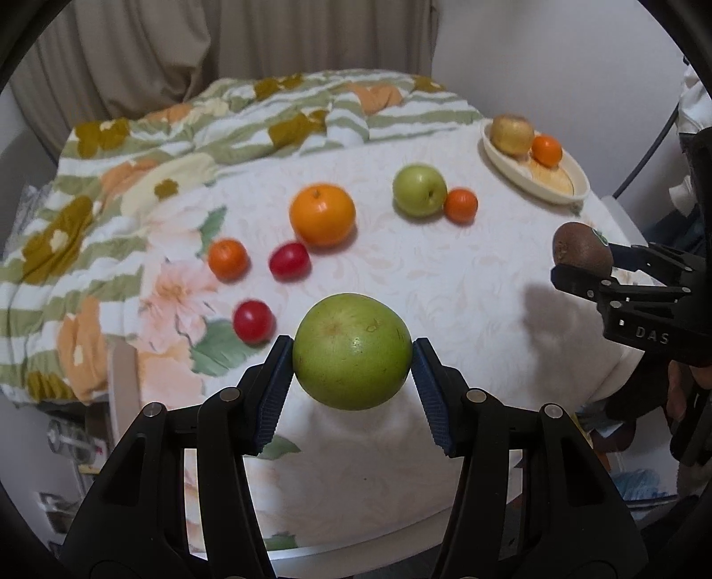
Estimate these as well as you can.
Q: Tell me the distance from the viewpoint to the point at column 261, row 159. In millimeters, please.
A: 630 millimeters
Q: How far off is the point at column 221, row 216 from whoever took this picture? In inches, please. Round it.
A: 11 inches
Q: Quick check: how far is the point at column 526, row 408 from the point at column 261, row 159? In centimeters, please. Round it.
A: 71 centimeters
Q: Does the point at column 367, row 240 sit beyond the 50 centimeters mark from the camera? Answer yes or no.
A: No
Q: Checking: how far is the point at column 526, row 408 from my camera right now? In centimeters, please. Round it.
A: 17 centimeters
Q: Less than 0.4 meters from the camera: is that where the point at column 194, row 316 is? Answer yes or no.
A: Yes
